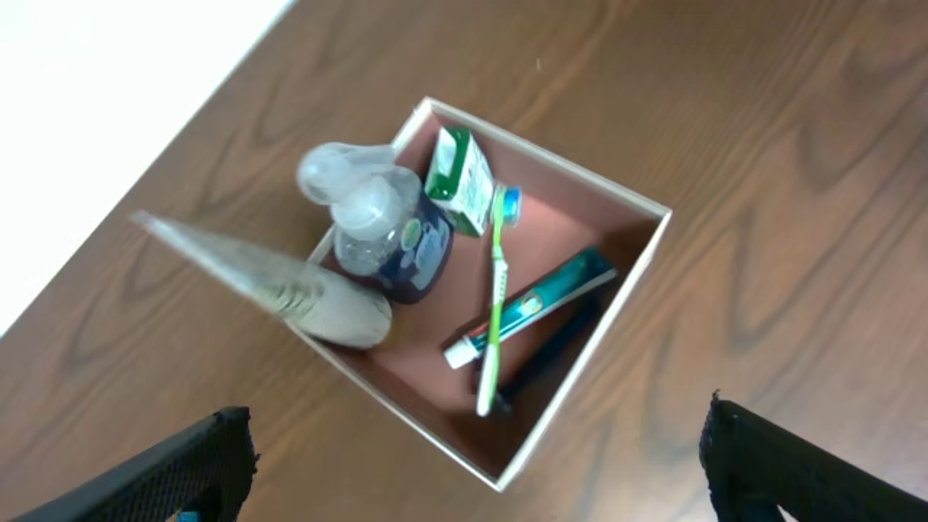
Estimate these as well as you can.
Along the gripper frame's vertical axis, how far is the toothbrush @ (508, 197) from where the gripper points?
Down 5.2 cm.
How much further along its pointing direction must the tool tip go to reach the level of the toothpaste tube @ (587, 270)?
25.8 cm.
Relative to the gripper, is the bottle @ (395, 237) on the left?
Yes.
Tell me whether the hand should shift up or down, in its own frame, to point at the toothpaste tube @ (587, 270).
Down.
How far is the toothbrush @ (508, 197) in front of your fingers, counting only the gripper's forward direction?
30.4 cm.
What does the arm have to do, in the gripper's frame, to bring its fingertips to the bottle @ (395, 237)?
Left 4.8 cm, down 5.0 cm and forward 21.6 cm.
